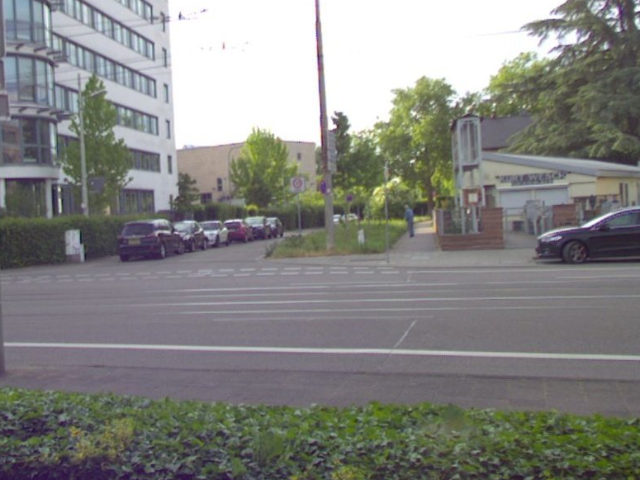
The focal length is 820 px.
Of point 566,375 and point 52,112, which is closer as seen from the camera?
point 566,375

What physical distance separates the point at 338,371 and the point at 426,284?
983 cm

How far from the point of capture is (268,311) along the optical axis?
48.9 feet

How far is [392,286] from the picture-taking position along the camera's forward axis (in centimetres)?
1888

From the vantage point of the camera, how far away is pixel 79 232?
33790 mm

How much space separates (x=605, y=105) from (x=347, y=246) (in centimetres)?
4884

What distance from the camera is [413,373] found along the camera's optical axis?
875cm

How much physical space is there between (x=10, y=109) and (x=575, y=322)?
26.9ft

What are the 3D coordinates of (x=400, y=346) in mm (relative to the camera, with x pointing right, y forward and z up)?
(971, 10900, -1311)

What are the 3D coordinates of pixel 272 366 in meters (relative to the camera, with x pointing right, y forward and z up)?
(-0.58, 9.79, -1.45)

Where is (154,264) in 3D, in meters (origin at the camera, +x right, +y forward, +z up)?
(-6.58, 32.17, -0.97)

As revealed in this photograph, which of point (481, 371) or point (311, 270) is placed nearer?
point (481, 371)

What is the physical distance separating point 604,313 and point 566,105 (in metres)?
69.1

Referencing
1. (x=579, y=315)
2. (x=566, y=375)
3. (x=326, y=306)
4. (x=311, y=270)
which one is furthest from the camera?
(x=311, y=270)

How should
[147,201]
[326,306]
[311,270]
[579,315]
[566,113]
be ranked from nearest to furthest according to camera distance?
[579,315], [326,306], [311,270], [147,201], [566,113]

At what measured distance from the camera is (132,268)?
29918mm

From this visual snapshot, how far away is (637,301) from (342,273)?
10.9m

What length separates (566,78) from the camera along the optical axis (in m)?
77.8

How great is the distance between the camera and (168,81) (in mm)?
72677

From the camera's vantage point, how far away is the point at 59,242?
32.4 meters

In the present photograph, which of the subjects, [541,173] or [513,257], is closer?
[513,257]

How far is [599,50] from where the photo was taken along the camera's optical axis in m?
79.1

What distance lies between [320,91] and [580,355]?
871 inches
